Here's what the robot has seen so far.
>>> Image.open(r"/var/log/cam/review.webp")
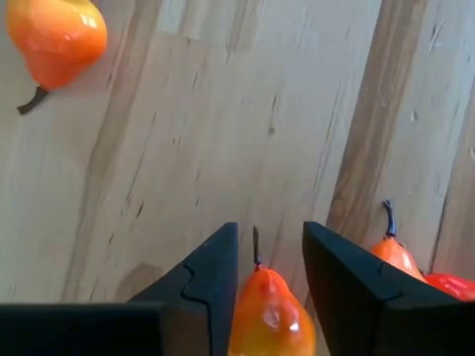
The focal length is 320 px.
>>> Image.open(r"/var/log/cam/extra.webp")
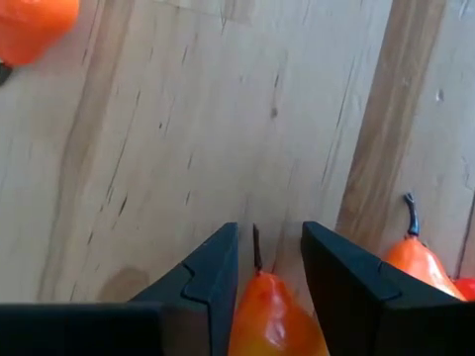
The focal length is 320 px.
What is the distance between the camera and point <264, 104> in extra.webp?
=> 112 millimetres.
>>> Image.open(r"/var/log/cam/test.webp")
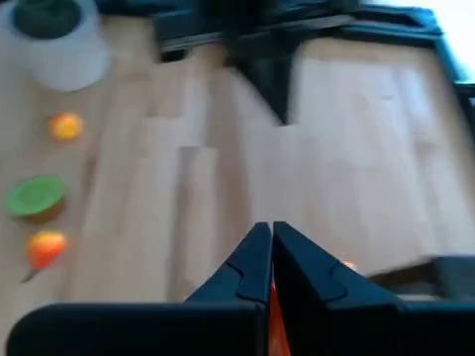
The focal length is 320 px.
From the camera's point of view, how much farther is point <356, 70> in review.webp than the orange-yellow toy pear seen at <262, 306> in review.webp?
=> 25 millimetres.
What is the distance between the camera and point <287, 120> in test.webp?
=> 271 millimetres.
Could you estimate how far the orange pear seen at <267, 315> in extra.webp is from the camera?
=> 90 millimetres.
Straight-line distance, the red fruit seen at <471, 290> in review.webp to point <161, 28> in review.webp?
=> 156 millimetres.
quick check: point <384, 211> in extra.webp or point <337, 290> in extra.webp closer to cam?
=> Point <337, 290> in extra.webp.
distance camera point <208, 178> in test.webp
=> 375 millimetres.
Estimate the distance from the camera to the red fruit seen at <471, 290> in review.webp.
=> 111 millimetres.
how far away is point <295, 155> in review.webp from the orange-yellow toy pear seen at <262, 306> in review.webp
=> 59 millimetres.
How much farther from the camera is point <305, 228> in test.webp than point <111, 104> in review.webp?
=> 227 millimetres.
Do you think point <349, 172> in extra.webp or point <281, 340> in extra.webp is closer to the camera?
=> Point <281, 340> in extra.webp.
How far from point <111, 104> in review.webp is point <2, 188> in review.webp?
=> 56 millimetres.
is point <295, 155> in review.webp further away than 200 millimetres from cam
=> No.
